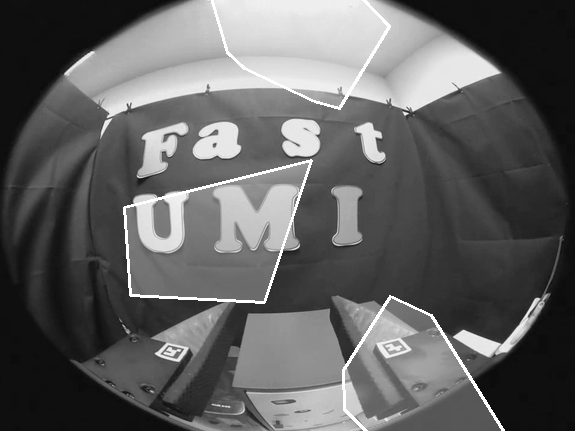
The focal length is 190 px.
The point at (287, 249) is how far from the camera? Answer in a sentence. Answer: Its depth is about 852 millimeters.
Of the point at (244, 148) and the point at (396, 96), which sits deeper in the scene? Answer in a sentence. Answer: I think the point at (396, 96).
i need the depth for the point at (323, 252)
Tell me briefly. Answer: Looks like 874 millimeters.
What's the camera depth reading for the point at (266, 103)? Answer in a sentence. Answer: I'd say 897 millimeters.
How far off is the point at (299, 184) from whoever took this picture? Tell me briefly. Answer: Depth: 881 millimeters.
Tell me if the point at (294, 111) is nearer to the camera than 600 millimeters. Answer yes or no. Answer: no
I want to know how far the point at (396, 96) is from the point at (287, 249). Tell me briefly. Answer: About 1630 millimeters.
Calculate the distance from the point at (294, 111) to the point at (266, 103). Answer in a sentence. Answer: It comes to 169 millimeters.
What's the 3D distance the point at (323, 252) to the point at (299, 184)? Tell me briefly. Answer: Best guess: 383 millimeters.
